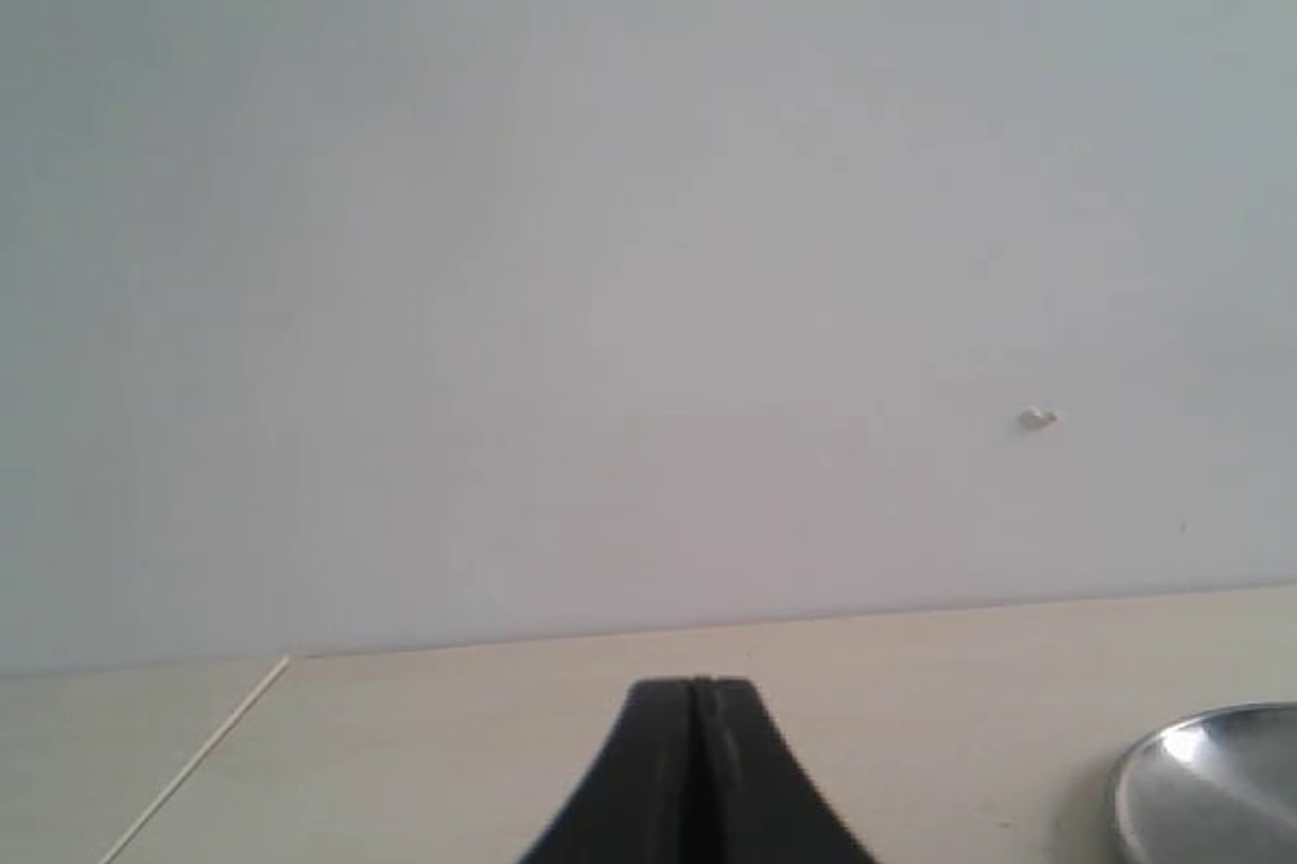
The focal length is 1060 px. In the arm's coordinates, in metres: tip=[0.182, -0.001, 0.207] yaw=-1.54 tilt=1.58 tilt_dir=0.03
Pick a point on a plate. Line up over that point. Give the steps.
Plate: at (1248, 810)
Going straight down, the gripper lands: below the image
Error right in the image: about 0.212 m
Error up in the image: about 0.282 m
Image right, in the arm's axes = (cos(yaw), sin(yaw)) = (cos(-1.54), sin(-1.54)) = (0.031, -1.000)
Image up, in the arm's axes = (-sin(yaw), cos(yaw)) = (1.000, 0.031)
Move = error right * image right + error up * image up = 0.212 * (0.031, -1.000) + 0.282 * (1.000, 0.031) = (0.289, -0.203) m
New position = tip + move = (0.182, -0.001) + (0.289, -0.203) = (0.471, -0.204) m
Length of the move = sqrt(0.289^2 + (-0.203)^2) = 0.353 m
Lined up before the move (within 0.02 m)? 0.353 >= 0.02, so no
